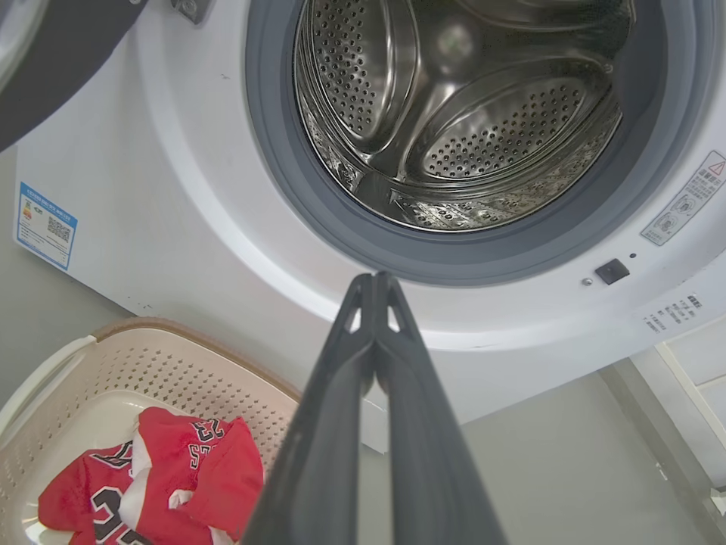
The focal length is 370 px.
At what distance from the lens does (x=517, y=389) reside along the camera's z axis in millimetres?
439

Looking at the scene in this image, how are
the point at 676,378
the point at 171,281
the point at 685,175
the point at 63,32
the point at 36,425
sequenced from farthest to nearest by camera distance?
1. the point at 676,378
2. the point at 171,281
3. the point at 36,425
4. the point at 685,175
5. the point at 63,32

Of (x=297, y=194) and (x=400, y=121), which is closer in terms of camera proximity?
(x=297, y=194)

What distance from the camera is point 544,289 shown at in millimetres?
364

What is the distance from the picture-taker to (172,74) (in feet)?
1.002

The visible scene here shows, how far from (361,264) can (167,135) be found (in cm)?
21.3

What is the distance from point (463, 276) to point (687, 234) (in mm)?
192

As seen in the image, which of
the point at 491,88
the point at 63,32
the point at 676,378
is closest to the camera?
the point at 63,32

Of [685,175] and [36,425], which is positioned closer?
[685,175]

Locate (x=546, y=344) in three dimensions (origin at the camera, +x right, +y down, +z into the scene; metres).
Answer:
(0.190, 0.075, 0.379)

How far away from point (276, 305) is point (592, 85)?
1.976 feet

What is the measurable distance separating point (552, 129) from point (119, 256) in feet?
2.270

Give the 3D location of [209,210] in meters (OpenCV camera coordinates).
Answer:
(-0.151, -0.061, 0.373)

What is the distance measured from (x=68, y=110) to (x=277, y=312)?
271 millimetres

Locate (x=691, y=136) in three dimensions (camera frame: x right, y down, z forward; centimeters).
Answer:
(24.0, -9.9, 25.1)

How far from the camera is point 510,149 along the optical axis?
2.207ft

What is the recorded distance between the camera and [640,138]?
267mm

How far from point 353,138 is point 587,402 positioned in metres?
1.157

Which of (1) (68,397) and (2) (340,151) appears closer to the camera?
(1) (68,397)

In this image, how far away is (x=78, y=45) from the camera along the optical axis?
22.0 centimetres

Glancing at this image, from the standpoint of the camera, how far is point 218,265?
0.408 meters

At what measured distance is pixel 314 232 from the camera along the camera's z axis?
0.383 m

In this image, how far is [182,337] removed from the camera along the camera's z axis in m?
0.416
